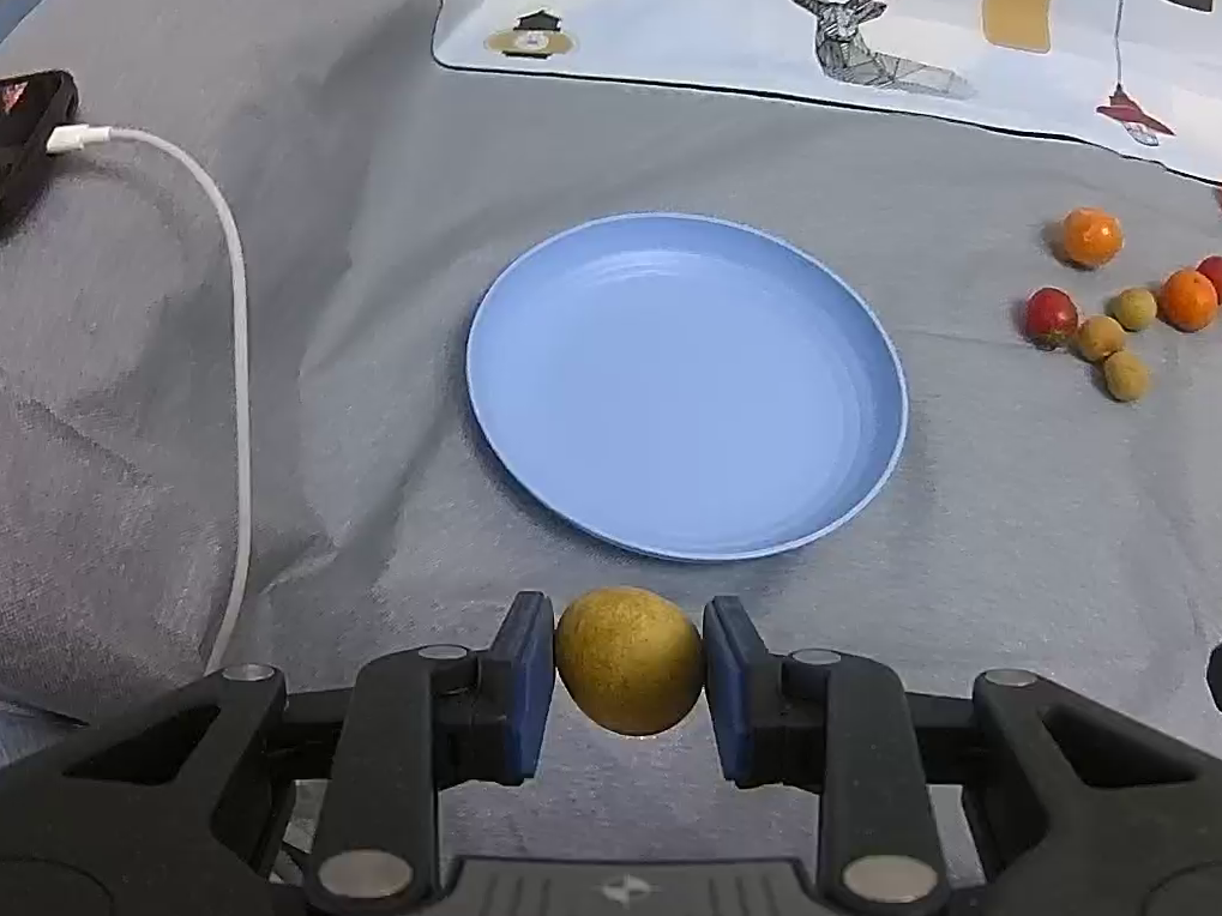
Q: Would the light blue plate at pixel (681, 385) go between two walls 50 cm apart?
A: yep
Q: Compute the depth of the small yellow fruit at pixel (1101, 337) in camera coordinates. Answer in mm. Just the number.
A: 438
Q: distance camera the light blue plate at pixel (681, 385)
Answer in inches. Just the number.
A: 15.9
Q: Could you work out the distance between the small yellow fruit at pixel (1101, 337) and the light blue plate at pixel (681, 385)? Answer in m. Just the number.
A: 0.237
